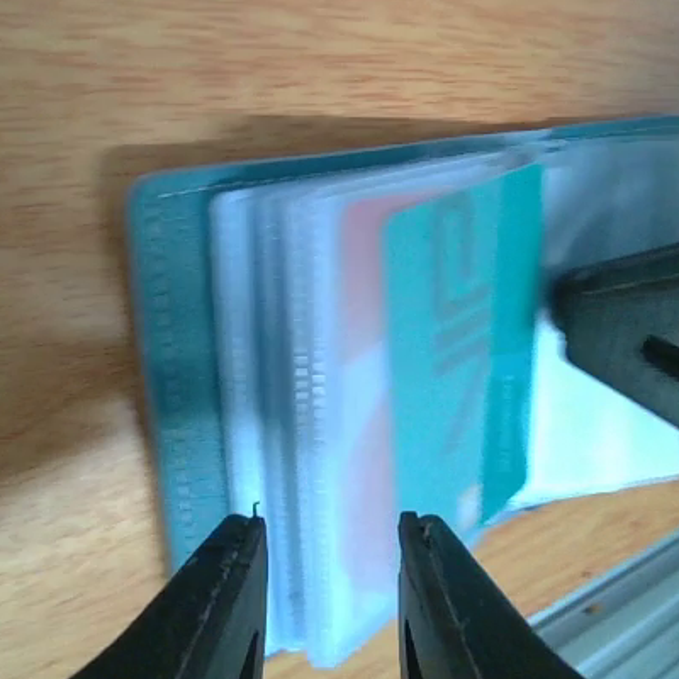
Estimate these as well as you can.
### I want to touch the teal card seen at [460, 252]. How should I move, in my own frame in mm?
Head 24 mm to the right, 27 mm up and 49 mm forward.

